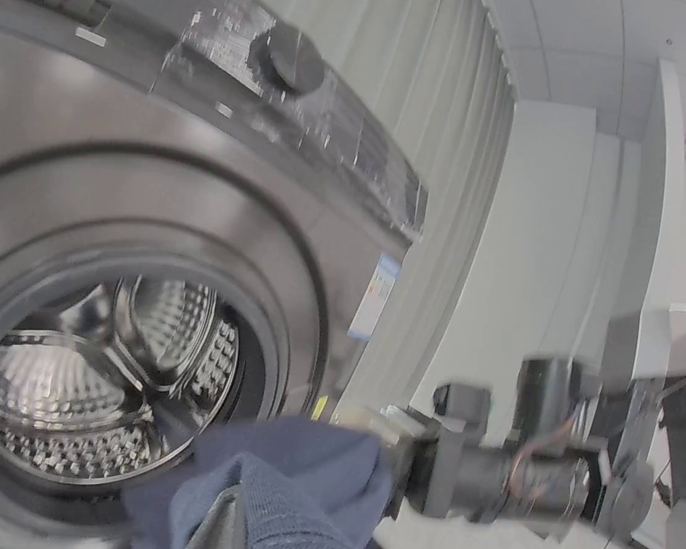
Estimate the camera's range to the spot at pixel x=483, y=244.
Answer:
Close to 8.4 ft.
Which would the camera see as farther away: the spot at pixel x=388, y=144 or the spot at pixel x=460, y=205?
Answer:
The spot at pixel x=460, y=205.
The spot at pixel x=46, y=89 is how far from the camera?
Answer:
About 0.4 ft.
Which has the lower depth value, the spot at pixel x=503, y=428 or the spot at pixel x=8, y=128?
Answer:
Should be the spot at pixel x=8, y=128.
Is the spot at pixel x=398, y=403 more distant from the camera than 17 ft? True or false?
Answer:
False.
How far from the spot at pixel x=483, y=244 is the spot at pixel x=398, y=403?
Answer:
I get 4.6 ft.
